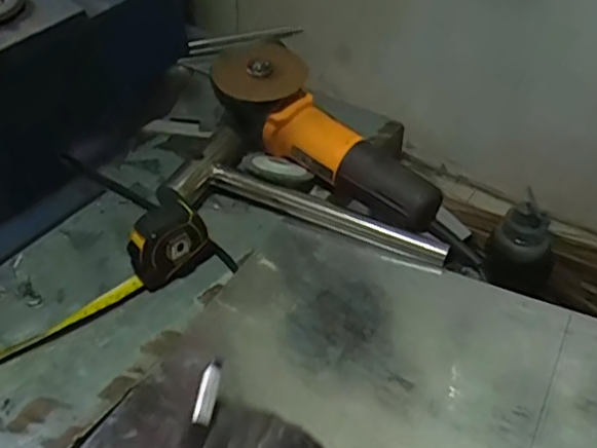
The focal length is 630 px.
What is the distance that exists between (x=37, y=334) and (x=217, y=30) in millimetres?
1148

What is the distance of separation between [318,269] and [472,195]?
3.113 ft

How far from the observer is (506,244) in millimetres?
1040

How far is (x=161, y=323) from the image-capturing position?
22.15 inches

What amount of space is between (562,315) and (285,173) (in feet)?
0.990

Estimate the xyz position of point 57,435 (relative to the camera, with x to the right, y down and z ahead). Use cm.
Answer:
(-18.7, 16.3, 48.9)

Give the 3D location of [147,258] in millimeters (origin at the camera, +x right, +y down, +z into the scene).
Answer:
(-136, 31, 567)

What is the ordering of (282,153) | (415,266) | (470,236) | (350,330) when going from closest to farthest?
1. (350,330)
2. (415,266)
3. (282,153)
4. (470,236)

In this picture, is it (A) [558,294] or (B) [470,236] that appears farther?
(B) [470,236]

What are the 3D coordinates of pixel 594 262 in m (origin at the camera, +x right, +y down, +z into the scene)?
(0.530, 0.069, 1.130)

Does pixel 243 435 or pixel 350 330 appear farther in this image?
pixel 350 330

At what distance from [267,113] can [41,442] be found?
1.296 ft

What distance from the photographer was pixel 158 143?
757 millimetres

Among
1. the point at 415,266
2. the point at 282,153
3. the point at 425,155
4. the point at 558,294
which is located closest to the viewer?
the point at 415,266

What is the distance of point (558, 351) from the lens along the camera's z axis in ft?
1.738

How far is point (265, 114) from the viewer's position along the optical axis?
701 millimetres

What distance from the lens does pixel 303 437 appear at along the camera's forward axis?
0.369 m

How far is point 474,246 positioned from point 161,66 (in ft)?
2.523

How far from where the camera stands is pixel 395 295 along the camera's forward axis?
0.576 metres

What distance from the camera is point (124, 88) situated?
75.3 centimetres

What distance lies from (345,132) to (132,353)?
311mm

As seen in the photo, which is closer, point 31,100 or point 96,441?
point 96,441

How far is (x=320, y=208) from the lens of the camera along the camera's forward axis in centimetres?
64.0
